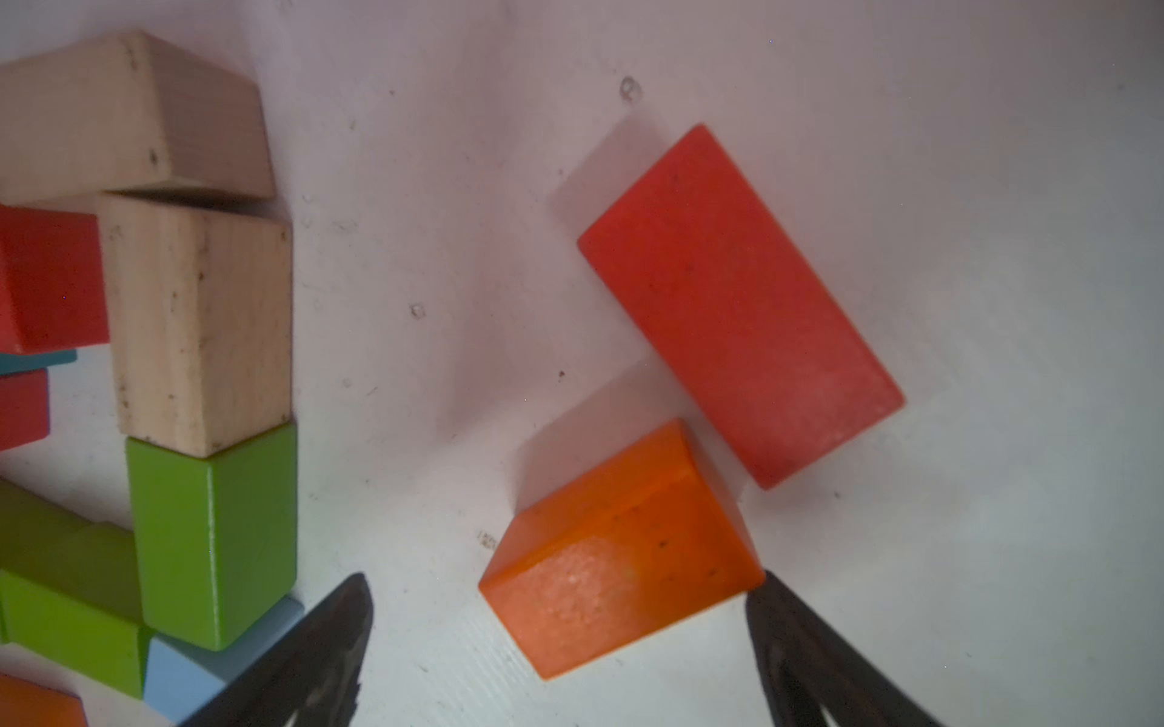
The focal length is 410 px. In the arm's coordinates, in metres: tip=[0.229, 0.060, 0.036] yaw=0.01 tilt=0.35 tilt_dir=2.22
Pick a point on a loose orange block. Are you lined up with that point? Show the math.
Loose orange block: pixel (619, 553)
Going straight down, the gripper lands at: (568, 588)
Error right in the picture ≈ 0.012 m
Error up in the picture ≈ 0.011 m
Picture right, in the arm's axes = (cos(yaw), sin(yaw)) = (cos(0.01), sin(0.01)) = (1.000, 0.010)
Picture up, in the arm's axes = (-sin(yaw), cos(yaw)) = (-0.010, 1.000)
Move = error right * picture right + error up * picture up = 0.012 * (1.000, 0.010) + 0.011 * (-0.010, 1.000) = (0.012, 0.011) m
New position = tip + move = (0.229, 0.060) + (0.012, 0.011) = (0.241, 0.071) m
Distance to move = sqrt(0.012^2 + 0.011^2) = 0.016 m
Lined up (within 0.02 m)? 0.016 < 0.02, so yes
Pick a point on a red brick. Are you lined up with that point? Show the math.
Red brick: pixel (739, 308)
Going straight down, the gripper lands at: (568, 588)
Error right in the picture ≈ 0.033 m
Error up in the picture ≈ 0.064 m
Picture right, in the arm's axes = (cos(yaw), sin(yaw)) = (cos(0.01), sin(0.01)) = (1.000, 0.010)
Picture up, in the arm's axes = (-sin(yaw), cos(yaw)) = (-0.010, 1.000)
Move = error right * picture right + error up * picture up = 0.033 * (1.000, 0.010) + 0.064 * (-0.010, 1.000) = (0.032, 0.064) m
New position = tip + move = (0.229, 0.060) + (0.032, 0.064) = (0.261, 0.124) m
Distance to move = sqrt(0.032^2 + 0.064^2) = 0.072 m
Lined up (within 0.02 m)? 0.072 >= 0.02, so no
